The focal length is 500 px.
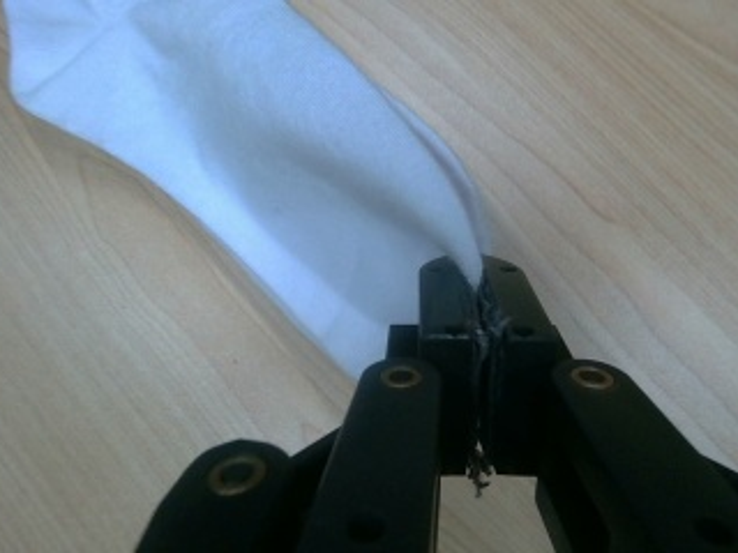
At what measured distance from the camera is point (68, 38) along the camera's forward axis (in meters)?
0.197

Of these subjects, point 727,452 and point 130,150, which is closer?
point 727,452

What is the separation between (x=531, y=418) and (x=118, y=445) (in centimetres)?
14.7

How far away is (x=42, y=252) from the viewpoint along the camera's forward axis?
7.37 inches

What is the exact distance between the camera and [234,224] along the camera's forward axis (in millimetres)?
181

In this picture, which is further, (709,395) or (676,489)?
(709,395)

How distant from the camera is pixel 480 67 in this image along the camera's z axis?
0.191 meters

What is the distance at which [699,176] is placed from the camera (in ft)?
0.581

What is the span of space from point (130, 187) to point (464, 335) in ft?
0.510

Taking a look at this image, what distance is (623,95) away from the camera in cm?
18.5

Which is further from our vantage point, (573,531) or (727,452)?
(727,452)

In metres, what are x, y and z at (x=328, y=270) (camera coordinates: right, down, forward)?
(-0.013, -0.002, 0.173)

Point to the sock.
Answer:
(264, 148)

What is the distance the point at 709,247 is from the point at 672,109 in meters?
0.056

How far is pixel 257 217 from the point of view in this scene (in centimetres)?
18.0

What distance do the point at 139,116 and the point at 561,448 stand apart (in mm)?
184

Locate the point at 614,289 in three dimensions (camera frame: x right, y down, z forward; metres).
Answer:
(0.088, 0.005, 0.172)

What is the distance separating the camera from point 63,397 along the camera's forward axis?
17.7 centimetres
